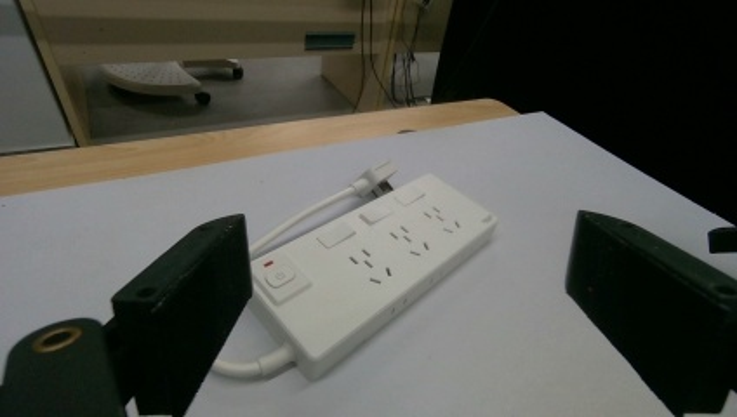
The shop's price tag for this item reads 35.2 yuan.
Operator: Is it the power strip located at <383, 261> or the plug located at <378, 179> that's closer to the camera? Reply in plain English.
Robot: I'd say the power strip.
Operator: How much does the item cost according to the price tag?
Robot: It costs 35.2 yuan.
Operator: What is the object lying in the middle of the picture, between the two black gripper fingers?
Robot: It is a white power strip.
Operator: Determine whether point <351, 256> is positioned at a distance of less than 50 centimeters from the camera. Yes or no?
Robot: yes
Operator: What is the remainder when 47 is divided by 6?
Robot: The remainder is 5.
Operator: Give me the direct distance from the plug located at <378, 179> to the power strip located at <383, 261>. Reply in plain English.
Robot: About 9.5 centimeters.
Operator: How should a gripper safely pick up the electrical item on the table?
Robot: Grip it firmly across the sides of its body rather than pulling it by the cord.
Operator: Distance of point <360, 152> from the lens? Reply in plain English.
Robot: 43.7 centimeters.
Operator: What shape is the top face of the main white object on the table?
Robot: A long rectangle
